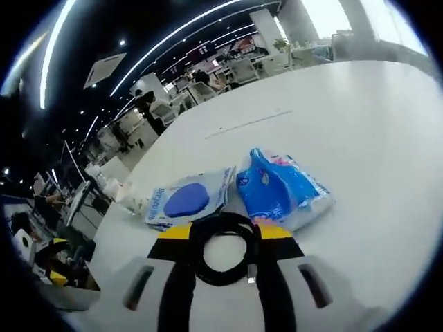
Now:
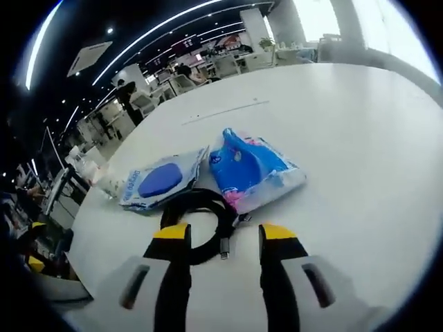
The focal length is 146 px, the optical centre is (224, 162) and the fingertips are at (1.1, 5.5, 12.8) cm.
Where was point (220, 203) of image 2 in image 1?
[248, 227]
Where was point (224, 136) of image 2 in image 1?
[251, 157]
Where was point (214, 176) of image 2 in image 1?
[241, 198]
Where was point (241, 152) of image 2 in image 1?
[269, 174]
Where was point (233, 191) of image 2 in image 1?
[262, 217]
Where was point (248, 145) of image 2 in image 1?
[275, 166]
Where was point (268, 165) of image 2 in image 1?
[298, 193]
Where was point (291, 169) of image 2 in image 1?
[321, 195]
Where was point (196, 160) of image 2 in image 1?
[223, 182]
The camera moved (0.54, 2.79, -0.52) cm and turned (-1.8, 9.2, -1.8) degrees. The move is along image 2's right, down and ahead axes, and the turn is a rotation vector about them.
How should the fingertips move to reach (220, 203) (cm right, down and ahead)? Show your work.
In image 1: (248, 227)
Lens distortion: too large to triangulate
Depth by eye ≈ 18.8 cm
Right of the camera = (x - centre x) · depth / focal length = (220 - 224) · 18.8 / 146 = -0.5 cm
Down from the camera = (y - centre y) · depth / focal length = (203 - 162) · 18.8 / 146 = 5.3 cm
Offset = (right, down, depth) - fingertips = (-0.5, 5.3, 18.8) - (1.1, 5.5, 12.8) = (-1.6, -0.2, 6.0) cm
Would the fingertips close on that exact spot? no
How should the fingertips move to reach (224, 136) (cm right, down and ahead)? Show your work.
In image 1: (251, 157)
Lens distortion: small
With the camera's turn undone = (251, 157) rotated by (1.8, -9.2, 1.8) degrees = (227, 153)
Parallax in y = 153 - 136 = 17 px
Pixels from centre = 153 - 162 = -9 px
Depth = (focal length · move down - pixels from centre · move ahead) / parallax = (146 · 2.79 - (-9) · (-0.52)) / 17 = (407.34 - 4.68) / 17 = 402.66 / 17 = 23.7 cm
Right of the camera = (x - centre x) · depth / focal length = (224 - 224) · 23.7 / 146 = 0.0 cm
Down from the camera = (y - centre y) · depth / focal length = (136 - 162) · 23.7 / 146 = -4.2 cm
Offset = (right, down, depth) - fingertips = (0.0, -4.2, 23.7) - (1.1, 5.5, 12.8) = (-1.1, -9.7, 10.9) cm
Would the fingertips close on that exact spot? no
